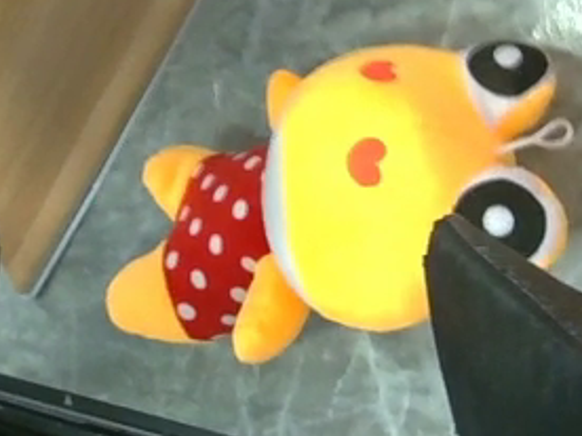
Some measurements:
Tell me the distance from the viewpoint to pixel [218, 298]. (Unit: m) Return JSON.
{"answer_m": 0.364}
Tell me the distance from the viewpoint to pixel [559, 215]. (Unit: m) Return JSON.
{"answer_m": 0.275}
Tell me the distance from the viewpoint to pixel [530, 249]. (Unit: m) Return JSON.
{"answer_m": 0.271}
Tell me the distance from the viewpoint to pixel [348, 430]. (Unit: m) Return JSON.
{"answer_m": 0.404}
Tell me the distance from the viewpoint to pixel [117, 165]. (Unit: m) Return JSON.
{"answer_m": 0.491}
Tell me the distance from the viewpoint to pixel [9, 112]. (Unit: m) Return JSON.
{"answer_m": 0.537}
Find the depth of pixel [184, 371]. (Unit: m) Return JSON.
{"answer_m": 0.472}
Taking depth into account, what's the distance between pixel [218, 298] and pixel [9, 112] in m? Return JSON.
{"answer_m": 0.255}
